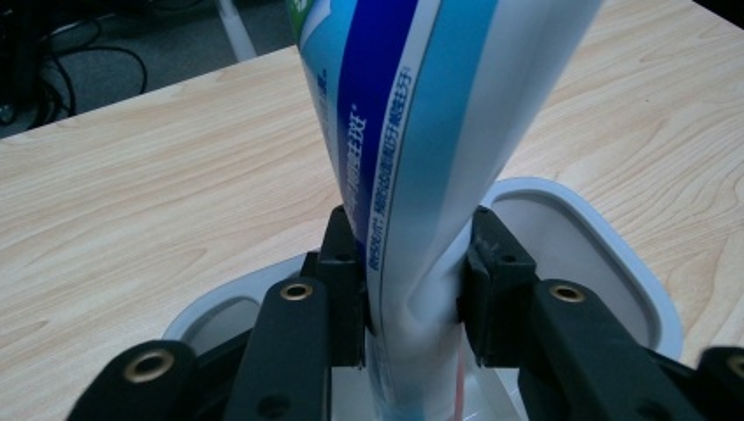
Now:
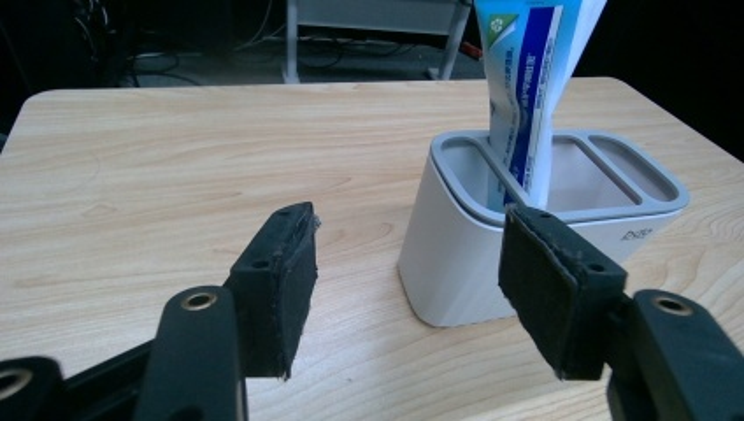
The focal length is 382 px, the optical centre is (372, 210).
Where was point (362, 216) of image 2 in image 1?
hidden
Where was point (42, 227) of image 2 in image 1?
out of view
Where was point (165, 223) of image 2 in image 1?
out of view
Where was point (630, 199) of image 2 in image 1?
hidden
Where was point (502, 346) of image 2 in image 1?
out of view
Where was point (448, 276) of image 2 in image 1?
out of view
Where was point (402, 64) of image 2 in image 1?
out of view
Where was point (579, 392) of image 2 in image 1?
out of view
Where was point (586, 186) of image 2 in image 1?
hidden
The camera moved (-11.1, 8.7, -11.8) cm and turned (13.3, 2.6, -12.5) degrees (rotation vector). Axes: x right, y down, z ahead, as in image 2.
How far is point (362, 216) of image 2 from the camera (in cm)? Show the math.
Same point in image 1: hidden, so can't triangulate
Estimated depth ~ 32.5 cm
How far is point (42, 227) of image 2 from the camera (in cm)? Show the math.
Same point in image 1: out of view, so can't triangulate
Estimated depth ~ 26.9 cm
